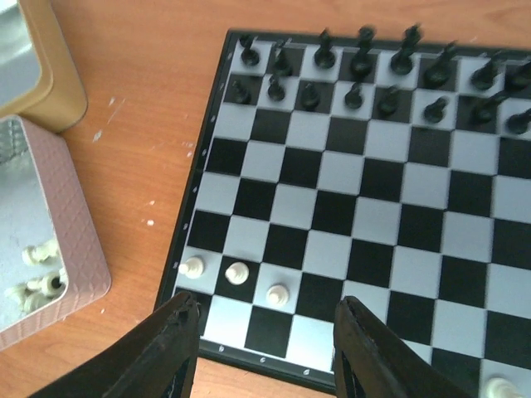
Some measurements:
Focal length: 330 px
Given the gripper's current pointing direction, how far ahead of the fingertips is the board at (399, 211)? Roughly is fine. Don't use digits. Fourteen centimetres.
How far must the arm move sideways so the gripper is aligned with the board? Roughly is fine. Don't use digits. Right: ten centimetres.
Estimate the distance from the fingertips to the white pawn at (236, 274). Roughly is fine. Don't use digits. Fourteen centimetres.
